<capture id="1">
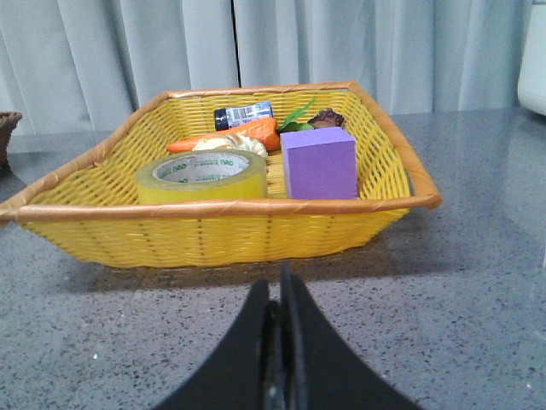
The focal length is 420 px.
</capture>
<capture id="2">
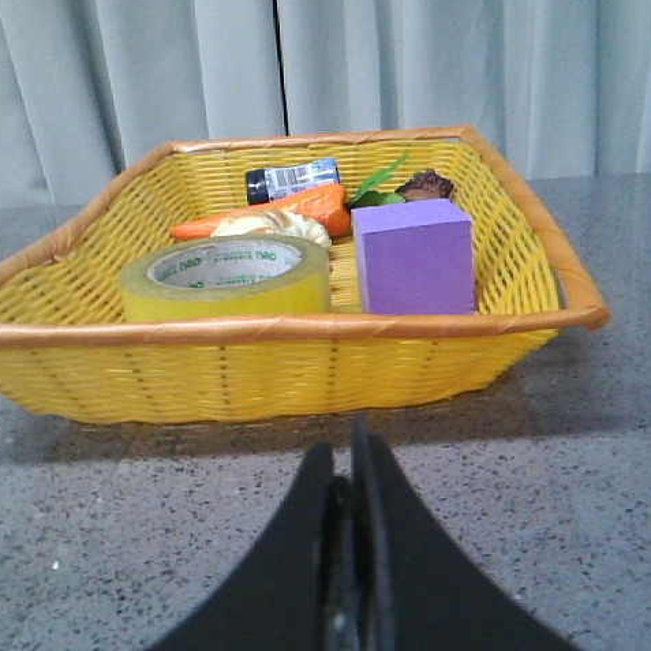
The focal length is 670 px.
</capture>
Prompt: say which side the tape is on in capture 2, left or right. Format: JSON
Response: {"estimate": "left"}

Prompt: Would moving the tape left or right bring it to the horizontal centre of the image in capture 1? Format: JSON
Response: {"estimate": "right"}

